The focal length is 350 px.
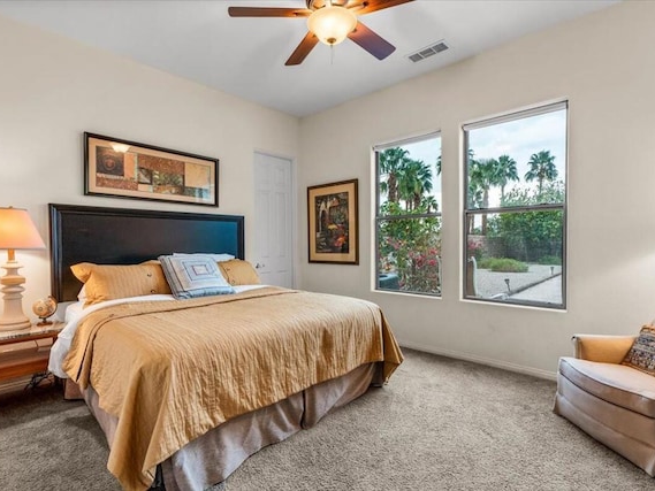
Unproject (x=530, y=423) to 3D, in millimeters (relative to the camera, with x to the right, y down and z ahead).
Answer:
(1284, 1134, 2273)

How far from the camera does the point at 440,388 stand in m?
2.83

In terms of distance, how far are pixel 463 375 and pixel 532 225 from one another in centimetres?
145

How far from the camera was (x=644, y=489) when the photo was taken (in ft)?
5.56

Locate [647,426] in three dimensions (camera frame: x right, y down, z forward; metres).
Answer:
(1.59, 0.90, 1.81)

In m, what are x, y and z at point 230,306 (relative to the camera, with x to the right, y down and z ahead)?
(-0.69, 0.43, 2.47)

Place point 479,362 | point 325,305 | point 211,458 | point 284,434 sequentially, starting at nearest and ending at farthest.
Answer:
point 211,458, point 284,434, point 325,305, point 479,362

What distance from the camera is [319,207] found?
15.4ft

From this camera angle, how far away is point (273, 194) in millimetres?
4709

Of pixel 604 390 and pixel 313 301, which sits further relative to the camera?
pixel 313 301

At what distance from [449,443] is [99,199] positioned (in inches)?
133

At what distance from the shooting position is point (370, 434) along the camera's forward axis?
2.14 meters

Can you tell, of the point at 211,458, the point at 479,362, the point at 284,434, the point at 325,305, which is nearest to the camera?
the point at 211,458

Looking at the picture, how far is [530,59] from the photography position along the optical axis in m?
3.08

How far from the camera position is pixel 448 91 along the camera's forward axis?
3557 mm

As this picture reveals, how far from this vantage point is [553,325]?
2.99 meters

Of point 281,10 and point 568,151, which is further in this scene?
point 568,151

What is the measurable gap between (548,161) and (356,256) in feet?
7.11

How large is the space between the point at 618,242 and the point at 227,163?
12.4 feet

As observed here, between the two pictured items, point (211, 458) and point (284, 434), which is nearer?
point (211, 458)

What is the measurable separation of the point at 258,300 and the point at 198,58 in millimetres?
2390

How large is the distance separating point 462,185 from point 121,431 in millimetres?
3331

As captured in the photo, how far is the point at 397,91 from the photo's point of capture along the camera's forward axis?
393cm
